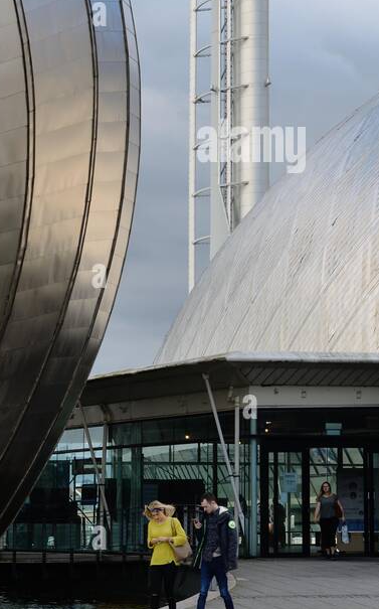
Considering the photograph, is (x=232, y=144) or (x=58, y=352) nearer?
(x=58, y=352)

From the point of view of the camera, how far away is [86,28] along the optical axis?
18819 mm

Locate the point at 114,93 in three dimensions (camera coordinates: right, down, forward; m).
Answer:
(-0.98, -2.72, 19.47)

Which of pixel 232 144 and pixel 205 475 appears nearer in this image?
pixel 205 475

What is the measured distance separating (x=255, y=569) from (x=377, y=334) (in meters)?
7.96

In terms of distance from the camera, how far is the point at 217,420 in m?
30.9

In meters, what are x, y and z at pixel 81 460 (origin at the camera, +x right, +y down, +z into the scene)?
(-2.96, 4.28, 42.42)

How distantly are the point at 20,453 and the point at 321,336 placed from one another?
17565 mm

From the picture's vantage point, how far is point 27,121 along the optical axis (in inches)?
702

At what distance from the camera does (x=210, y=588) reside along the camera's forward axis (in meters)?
23.4

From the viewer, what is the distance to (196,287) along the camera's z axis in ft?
157

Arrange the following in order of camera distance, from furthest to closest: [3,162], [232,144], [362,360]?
[232,144], [362,360], [3,162]

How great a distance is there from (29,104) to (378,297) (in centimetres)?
1818

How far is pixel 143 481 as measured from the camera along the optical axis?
37.9 metres

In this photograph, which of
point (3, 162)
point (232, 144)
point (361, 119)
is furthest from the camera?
point (232, 144)

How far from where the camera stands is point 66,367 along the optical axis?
19739 millimetres

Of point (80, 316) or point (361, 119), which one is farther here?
point (361, 119)

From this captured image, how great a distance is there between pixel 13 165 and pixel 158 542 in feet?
15.5

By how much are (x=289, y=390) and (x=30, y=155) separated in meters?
14.7

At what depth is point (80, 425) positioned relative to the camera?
43.3 meters

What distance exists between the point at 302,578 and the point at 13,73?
11657mm

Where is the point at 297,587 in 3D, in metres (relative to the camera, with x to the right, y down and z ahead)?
(1.69, 4.42, 24.12)

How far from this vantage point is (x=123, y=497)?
38.9m
